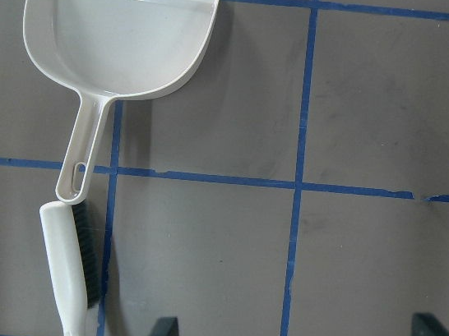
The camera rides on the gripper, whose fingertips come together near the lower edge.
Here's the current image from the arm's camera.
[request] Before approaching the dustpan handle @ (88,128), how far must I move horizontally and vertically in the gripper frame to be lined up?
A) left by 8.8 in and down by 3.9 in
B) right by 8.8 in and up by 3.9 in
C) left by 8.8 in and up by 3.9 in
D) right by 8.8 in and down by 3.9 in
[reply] C
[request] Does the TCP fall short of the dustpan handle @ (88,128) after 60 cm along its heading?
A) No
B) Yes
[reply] A
